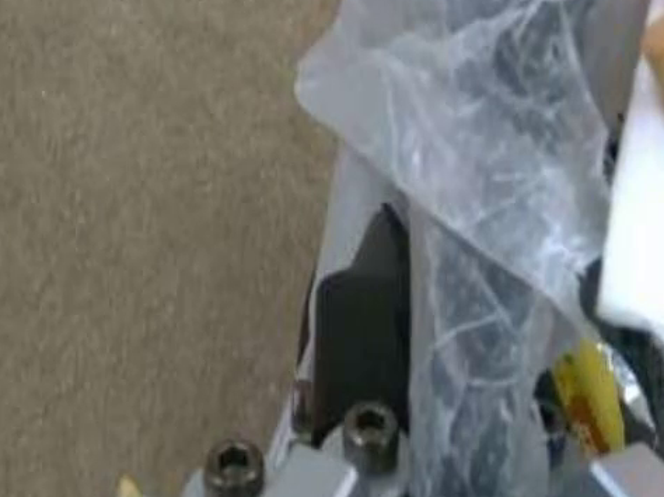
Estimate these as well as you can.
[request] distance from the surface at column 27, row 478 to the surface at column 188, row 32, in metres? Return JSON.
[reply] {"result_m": 0.231}
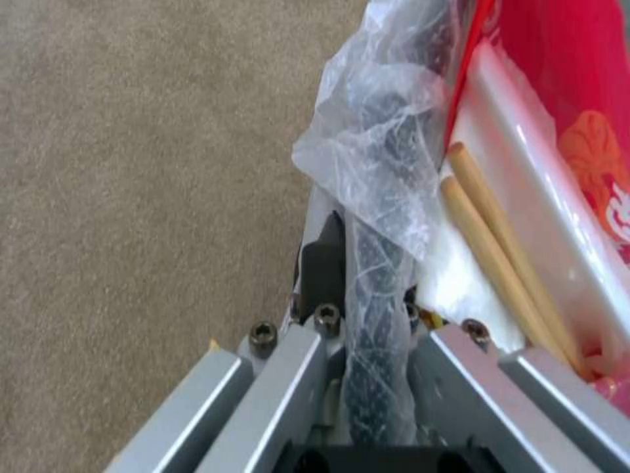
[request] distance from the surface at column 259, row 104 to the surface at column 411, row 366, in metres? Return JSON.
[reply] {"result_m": 0.435}
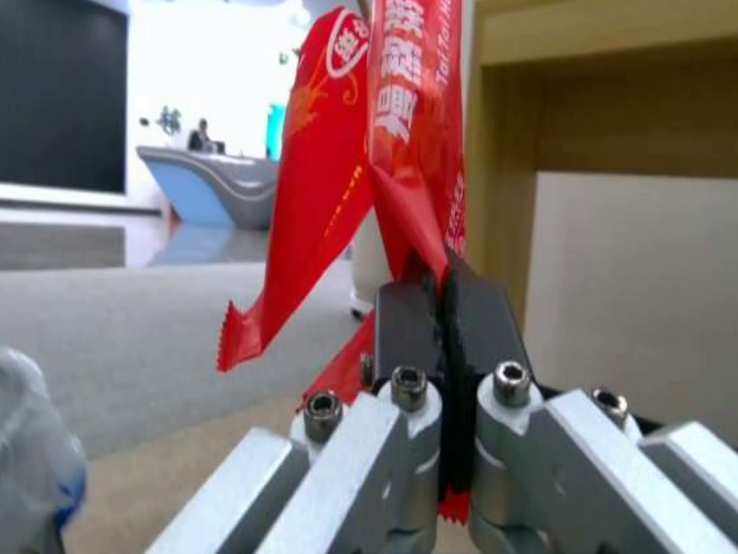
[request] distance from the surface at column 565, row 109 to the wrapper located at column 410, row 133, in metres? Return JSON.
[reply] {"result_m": 1.129}
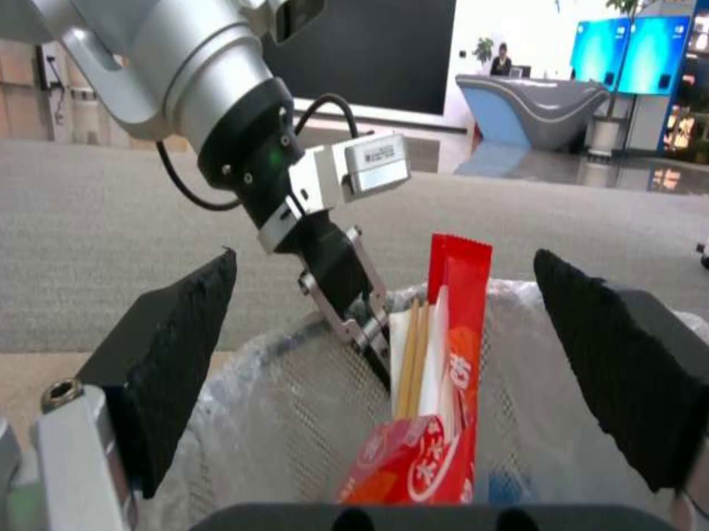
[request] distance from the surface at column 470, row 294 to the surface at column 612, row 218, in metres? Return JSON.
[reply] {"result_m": 2.617}
